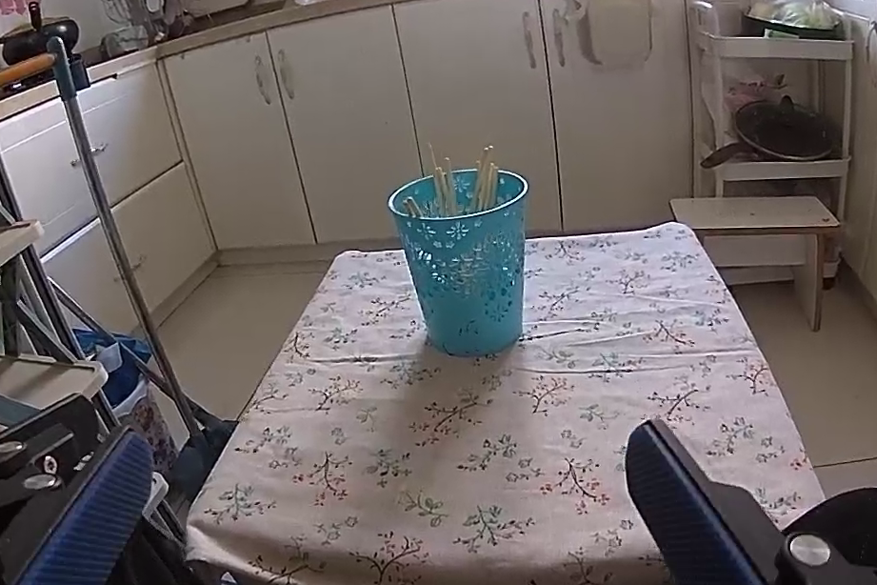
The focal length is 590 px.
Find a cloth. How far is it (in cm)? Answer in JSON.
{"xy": [383, 471], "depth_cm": 46.5}
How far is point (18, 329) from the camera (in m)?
0.57
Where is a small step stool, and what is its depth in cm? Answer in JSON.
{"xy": [710, 217], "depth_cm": 111.0}
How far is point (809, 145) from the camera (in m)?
1.09
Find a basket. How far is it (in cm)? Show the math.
Location: (468, 260)
Edge pixels: (410, 269), (522, 261)
Apparent size = √((522 − 410)² + (269 − 261)²) = 112 px
Actual size ≈ 10.8 cm
Distance = focal length × actual size / apparent size = 590 × 10.8 / 112 = 56.9 cm
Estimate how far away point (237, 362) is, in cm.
144.7
